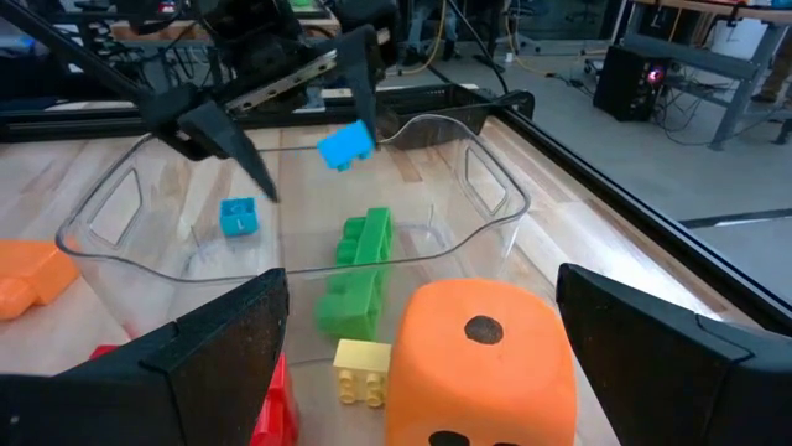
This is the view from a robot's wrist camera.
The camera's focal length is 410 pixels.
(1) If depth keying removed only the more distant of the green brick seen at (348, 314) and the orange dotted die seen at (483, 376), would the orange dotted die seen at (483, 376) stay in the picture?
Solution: yes
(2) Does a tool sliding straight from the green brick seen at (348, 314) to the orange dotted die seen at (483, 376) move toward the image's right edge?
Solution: yes
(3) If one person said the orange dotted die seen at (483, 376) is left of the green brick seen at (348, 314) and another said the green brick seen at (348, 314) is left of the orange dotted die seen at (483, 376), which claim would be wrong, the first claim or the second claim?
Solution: the first claim
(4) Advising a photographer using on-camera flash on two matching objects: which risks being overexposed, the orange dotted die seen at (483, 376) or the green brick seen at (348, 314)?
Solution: the orange dotted die
